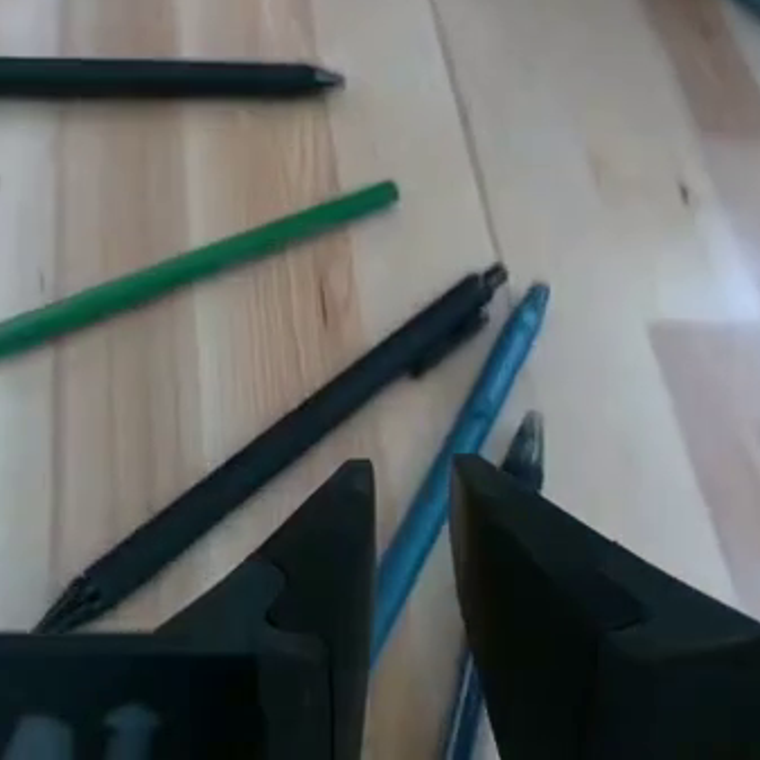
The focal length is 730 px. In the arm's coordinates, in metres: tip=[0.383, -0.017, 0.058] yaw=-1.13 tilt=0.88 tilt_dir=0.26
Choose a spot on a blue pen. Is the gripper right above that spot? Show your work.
Blue pen: pixel (420, 524)
Where the gripper would land: (327, 583)
Offset right in the image: about 0.021 m
Offset up in the image: about 0.013 m
Image right, in the arm's axes = (cos(yaw), sin(yaw)) = (cos(-1.13), sin(-1.13)) = (0.427, -0.904)
Image up, in the arm's axes = (-sin(yaw), cos(yaw)) = (0.904, 0.427)
Move = offset right * image right + offset up * image up = 0.021 * (0.427, -0.904) + 0.013 * (0.904, 0.427) = (0.021, -0.013) m
Goal = tip + move = (0.383, -0.017) + (0.021, -0.013) = (0.404, -0.030) m
Length of the move = sqrt(0.021^2 + (-0.013)^2) = 0.025 m
Lined up (within 0.02 m)? 0.025 >= 0.02, so no
